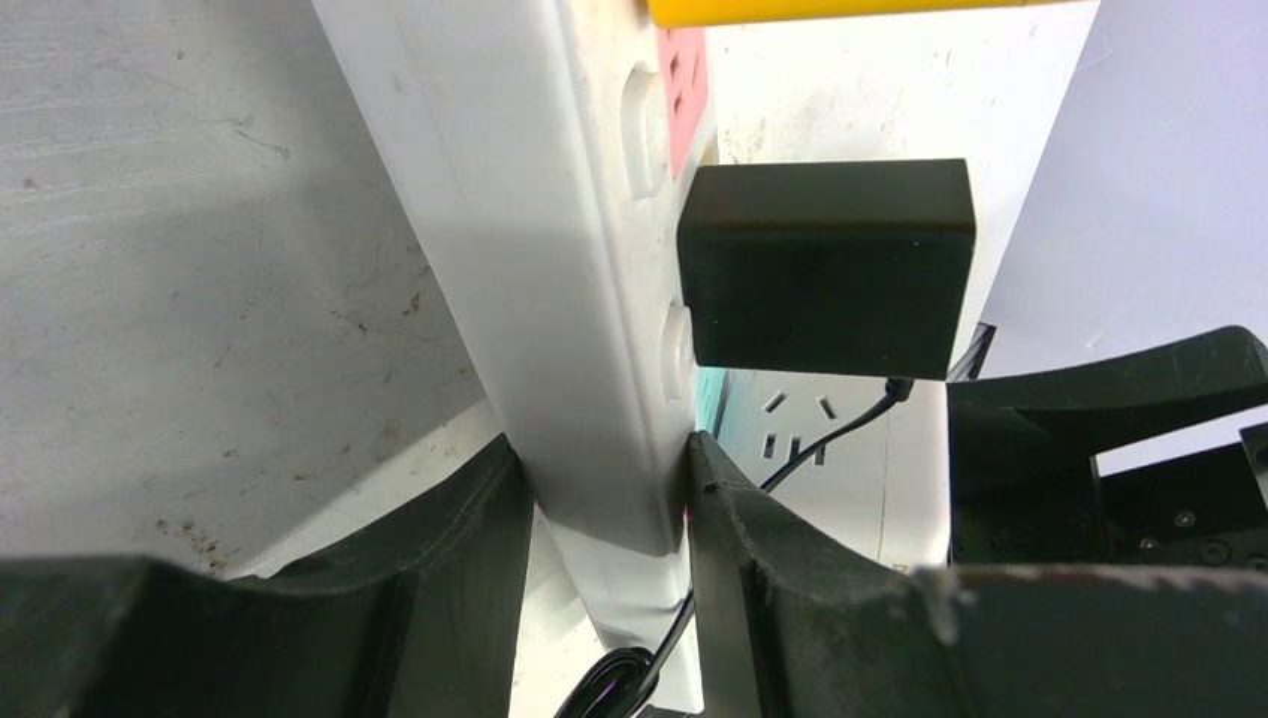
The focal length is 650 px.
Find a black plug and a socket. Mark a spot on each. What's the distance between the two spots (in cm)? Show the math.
Black plug: pixel (824, 268), depth ≈ 11.2 cm
Socket: pixel (510, 225), depth ≈ 8.5 cm
Offset in the image plane ≈ 4.9 cm
Depth offset = 11.2 - 8.5 = 2.7 cm
Total distance = √(offset in the image plane² + depth offset²) = √(4.9² + 2.7²) = 5.6 cm
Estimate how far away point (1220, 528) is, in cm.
17.8
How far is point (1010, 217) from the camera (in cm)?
57.6
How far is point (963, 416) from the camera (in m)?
0.195
